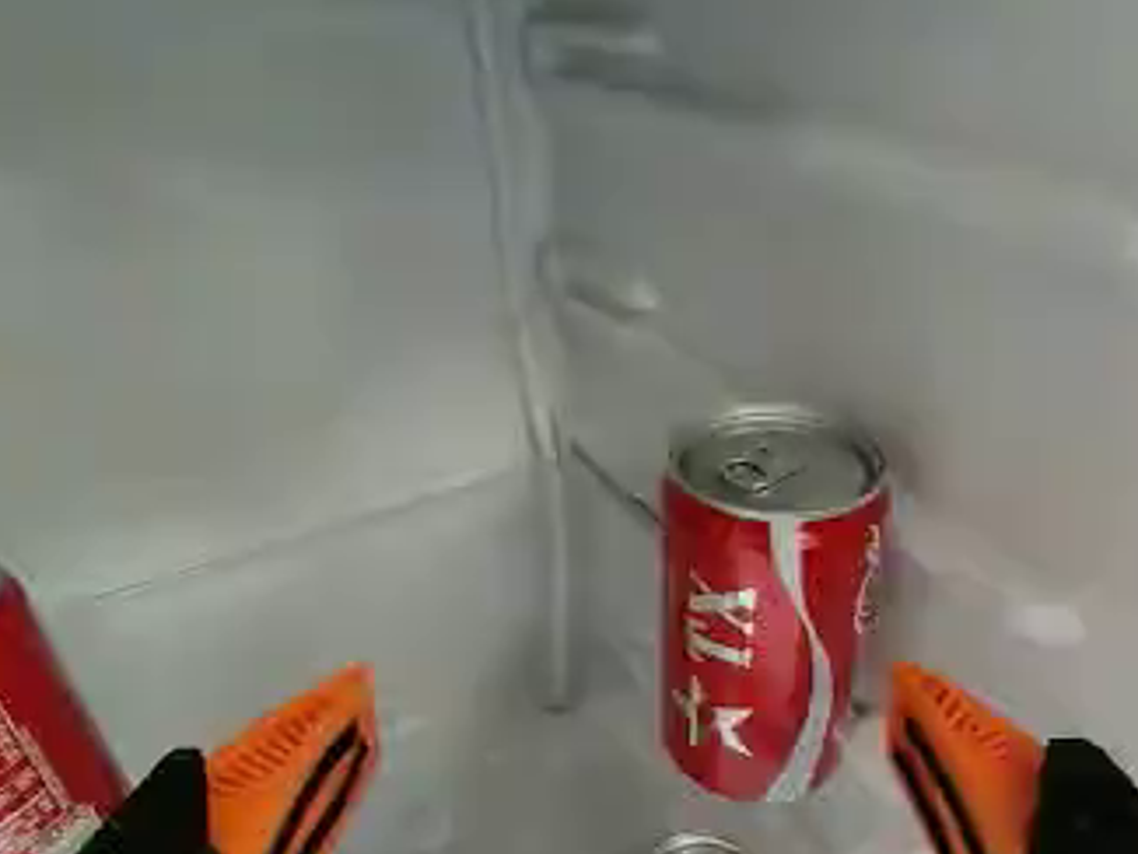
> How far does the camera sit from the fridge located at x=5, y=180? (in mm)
~277 mm.
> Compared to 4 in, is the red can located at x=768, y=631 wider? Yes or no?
No.
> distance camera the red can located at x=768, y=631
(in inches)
~8.0 in.
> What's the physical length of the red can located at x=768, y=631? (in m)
~0.109 m.
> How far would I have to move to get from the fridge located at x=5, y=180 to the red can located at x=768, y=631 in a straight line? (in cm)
~29.2 cm.
